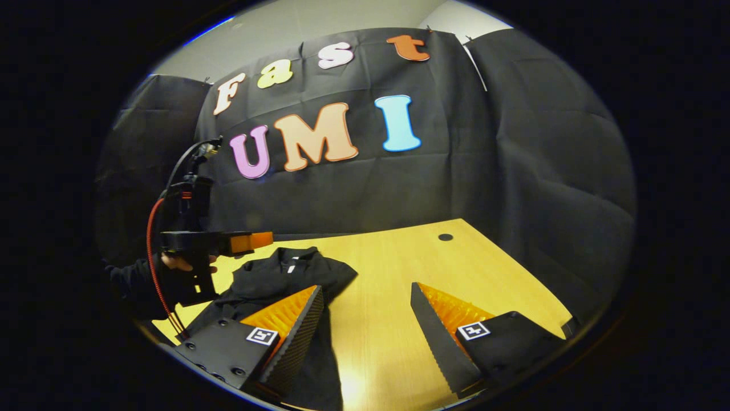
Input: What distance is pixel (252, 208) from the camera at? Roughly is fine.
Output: Roughly 0.93 m.
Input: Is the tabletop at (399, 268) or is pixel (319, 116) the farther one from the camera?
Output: pixel (319, 116)
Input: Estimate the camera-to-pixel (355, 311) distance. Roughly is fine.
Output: About 0.36 m from the camera.
